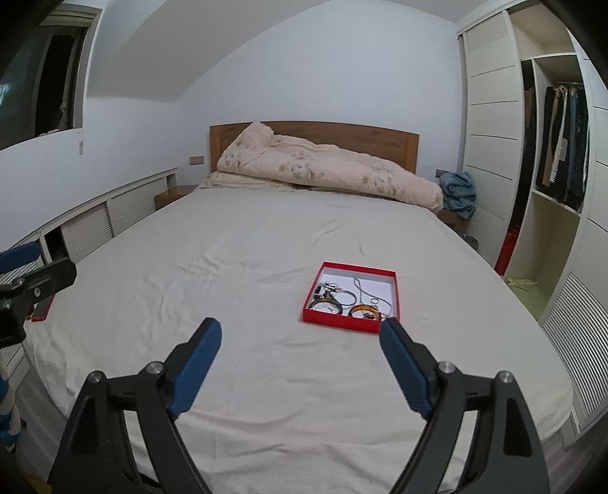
[request] At what distance from the camera does point (150, 341) appear in centimetres?
[reply] About 38.8 cm
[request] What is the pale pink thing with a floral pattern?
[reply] A folded duvet
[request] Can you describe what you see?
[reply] I see a bedroom with a large white-sheeted bed that has a red box of jewelry on it and a bunched-up floral duvet by the wooden headboard, next to a wardrobe with hanging clothes, with gripper jaws in the foreground.
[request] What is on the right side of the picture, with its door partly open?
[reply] It is a white wardrobe with clothes hanging inside.
[request] How far is point (311, 406) to the shallow red box at (341, 321) in centimetres?
[reply] About 19.3 cm
[request] Tell me how far into the scene point (156, 140) sits, measured from the camera. (Unit: centimetres)
[reply] About 159.8 cm
[request] i need the depth for the shallow red box at (341, 321)
(Unit: centimetres)
[reply] About 45.9 cm
